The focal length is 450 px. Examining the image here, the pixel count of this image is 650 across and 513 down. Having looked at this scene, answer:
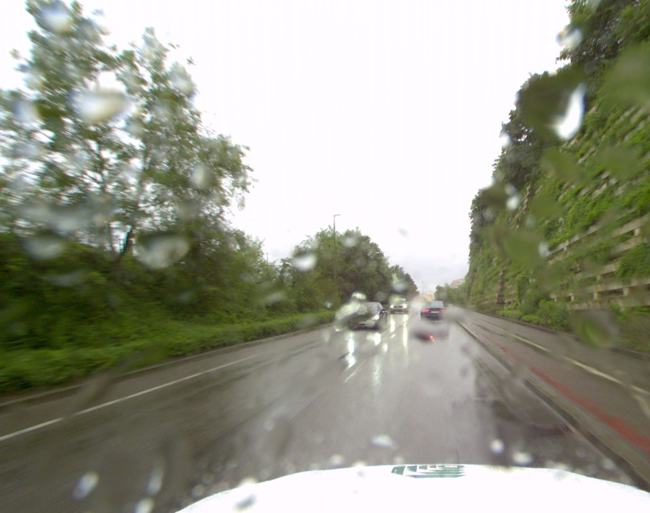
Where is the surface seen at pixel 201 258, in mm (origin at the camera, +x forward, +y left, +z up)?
(17095, 4094, -150)

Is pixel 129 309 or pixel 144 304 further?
pixel 144 304

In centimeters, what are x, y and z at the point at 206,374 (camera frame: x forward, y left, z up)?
(978, 231, -243)

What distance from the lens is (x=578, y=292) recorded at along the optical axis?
1563 centimetres

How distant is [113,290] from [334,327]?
12515 millimetres

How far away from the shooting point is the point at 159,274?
16399 millimetres

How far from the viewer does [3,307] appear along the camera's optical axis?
9.62 metres

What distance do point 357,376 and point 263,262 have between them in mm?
17422

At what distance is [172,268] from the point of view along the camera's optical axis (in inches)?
750

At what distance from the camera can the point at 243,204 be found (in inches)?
740

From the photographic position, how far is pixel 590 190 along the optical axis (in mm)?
17341

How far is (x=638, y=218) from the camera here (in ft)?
38.5

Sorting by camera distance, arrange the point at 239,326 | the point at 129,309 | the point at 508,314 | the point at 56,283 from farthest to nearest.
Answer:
the point at 508,314
the point at 239,326
the point at 129,309
the point at 56,283

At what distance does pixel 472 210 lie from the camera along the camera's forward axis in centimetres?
7583

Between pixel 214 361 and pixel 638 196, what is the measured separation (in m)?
12.6

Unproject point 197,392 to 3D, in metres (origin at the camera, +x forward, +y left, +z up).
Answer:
(7.84, 2.00, -2.25)

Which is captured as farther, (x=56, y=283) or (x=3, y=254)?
(x=56, y=283)

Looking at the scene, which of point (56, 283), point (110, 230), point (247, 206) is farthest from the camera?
point (247, 206)

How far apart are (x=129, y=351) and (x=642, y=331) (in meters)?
12.1

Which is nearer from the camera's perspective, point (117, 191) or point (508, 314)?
point (117, 191)

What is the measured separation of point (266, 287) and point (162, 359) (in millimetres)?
10947

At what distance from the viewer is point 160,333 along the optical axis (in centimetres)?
1283

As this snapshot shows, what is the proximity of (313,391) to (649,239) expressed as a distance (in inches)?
387
